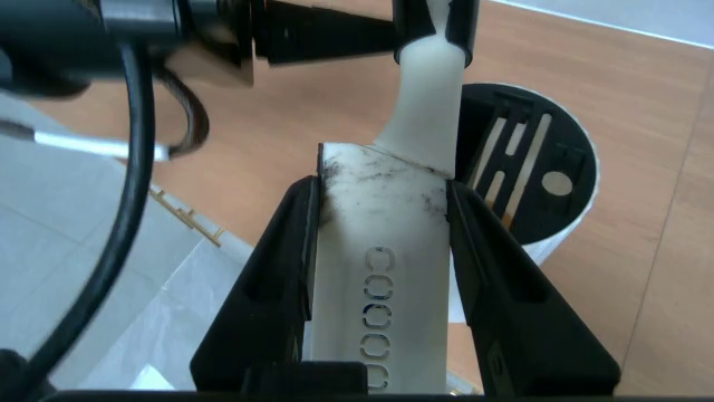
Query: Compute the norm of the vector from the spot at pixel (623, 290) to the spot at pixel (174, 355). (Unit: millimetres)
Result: 1438 millimetres
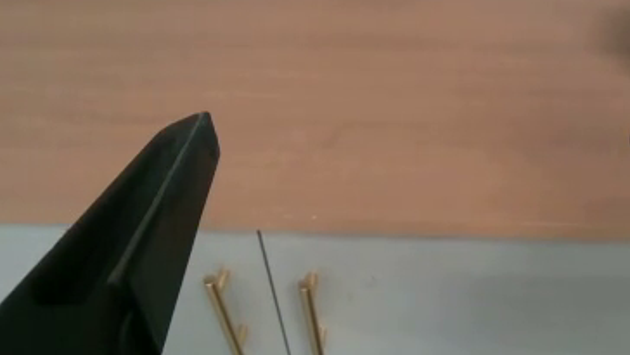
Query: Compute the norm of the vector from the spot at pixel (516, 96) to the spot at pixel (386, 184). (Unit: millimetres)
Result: 171 millimetres
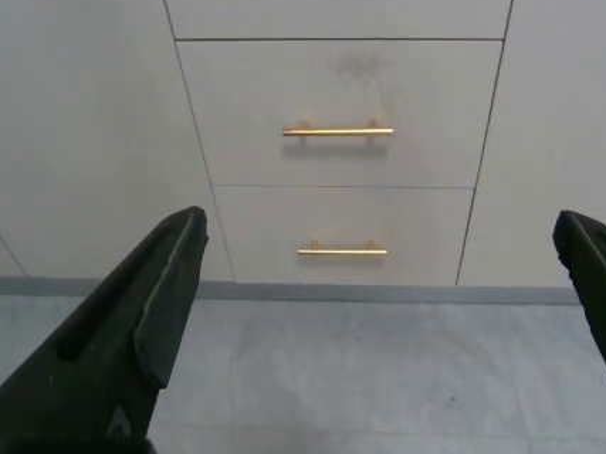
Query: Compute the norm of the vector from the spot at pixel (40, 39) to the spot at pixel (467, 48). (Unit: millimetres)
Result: 533 millimetres
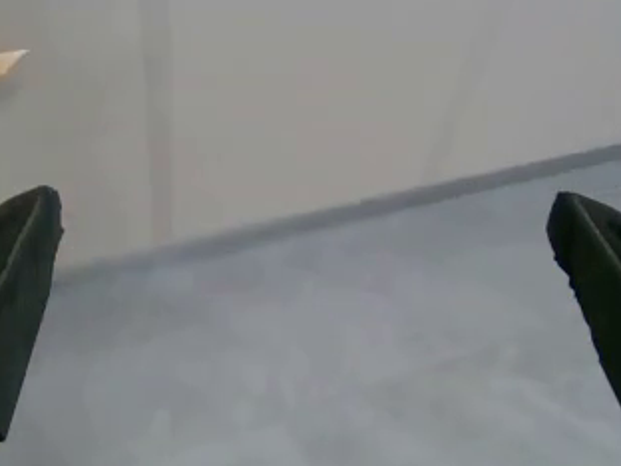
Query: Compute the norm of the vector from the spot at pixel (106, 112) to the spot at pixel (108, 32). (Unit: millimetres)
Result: 95 millimetres
